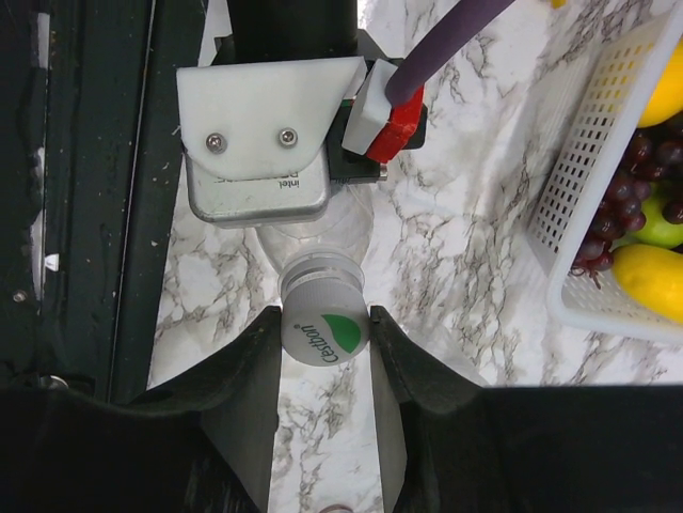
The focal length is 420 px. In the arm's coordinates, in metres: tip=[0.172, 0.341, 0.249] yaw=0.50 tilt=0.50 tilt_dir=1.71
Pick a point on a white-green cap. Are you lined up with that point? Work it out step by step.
White-green cap: pixel (326, 320)
Spot straight below the gripper: (327, 314)
Gap right in the picture ≈ -0.002 m
Gap up in the picture ≈ 0.003 m
Picture right, in the arm's axes = (cos(yaw), sin(yaw)) = (cos(0.50), sin(0.50)) = (0.878, 0.479)
Picture up, in the arm's axes = (-sin(yaw), cos(yaw)) = (-0.479, 0.878)
Move = gap right × picture right + gap up × picture up = -0.002 × (0.878, 0.479) + 0.003 × (-0.479, 0.878) = (-0.003, 0.002) m
Target = tip + move = (0.172, 0.341) + (-0.003, 0.002) = (0.169, 0.343) m
Length of the move = √((-0.003)² + 0.002²) = 0.004 m
Lined up (within 0.02 m)? 0.004 < 0.02, so yes
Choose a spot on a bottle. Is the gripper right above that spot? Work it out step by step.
Bottle: pixel (316, 255)
Spot straight below the gripper: (327, 314)
Gap right in the picture ≈ -0.001 m
Gap up in the picture ≈ 0.017 m
Picture right, in the arm's axes = (cos(yaw), sin(yaw)) = (cos(0.50), sin(0.50)) = (0.878, 0.479)
Picture up, in the arm's axes = (-sin(yaw), cos(yaw)) = (-0.479, 0.878)
Move = gap right × picture right + gap up × picture up = -0.001 × (0.878, 0.479) + 0.017 × (-0.479, 0.878) = (-0.009, 0.014) m
Target = tip + move = (0.172, 0.341) + (-0.009, 0.014) = (0.163, 0.355) m
Length of the move = √((-0.009)² + 0.014²) = 0.017 m
Lined up (within 0.02 m)? 0.017 < 0.02, so yes
